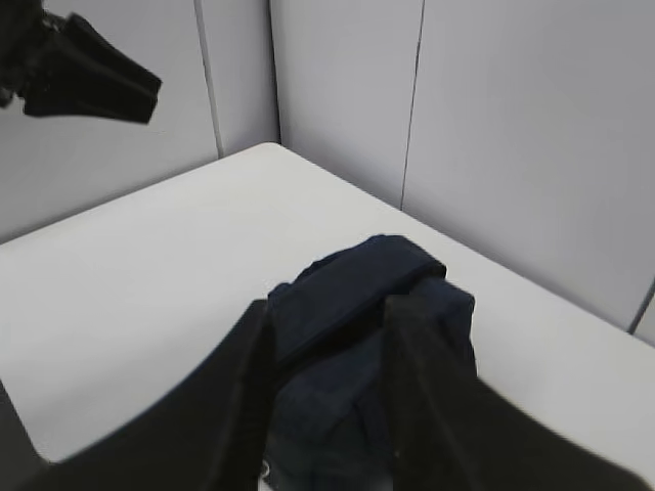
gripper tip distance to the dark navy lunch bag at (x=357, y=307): 266 mm.
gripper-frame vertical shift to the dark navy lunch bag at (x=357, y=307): Down 142 mm.
